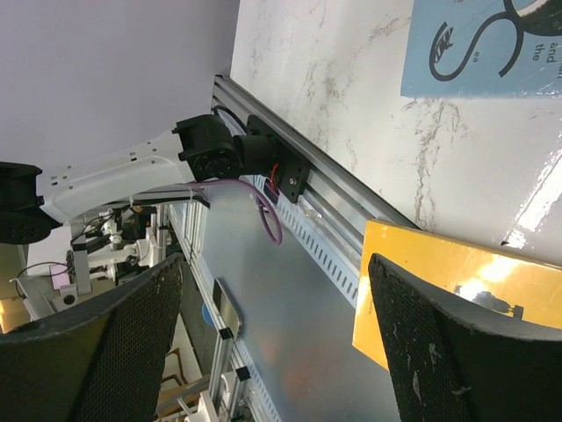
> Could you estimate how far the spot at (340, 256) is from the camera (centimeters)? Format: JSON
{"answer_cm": 43.6}
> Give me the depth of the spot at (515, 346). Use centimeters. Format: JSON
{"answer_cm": 5.6}
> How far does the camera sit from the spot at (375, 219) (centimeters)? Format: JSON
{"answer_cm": 37.2}
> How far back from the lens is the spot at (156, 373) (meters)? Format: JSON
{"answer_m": 0.115}
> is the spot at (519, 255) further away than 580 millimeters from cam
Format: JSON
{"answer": false}
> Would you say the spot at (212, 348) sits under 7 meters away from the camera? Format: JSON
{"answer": true}
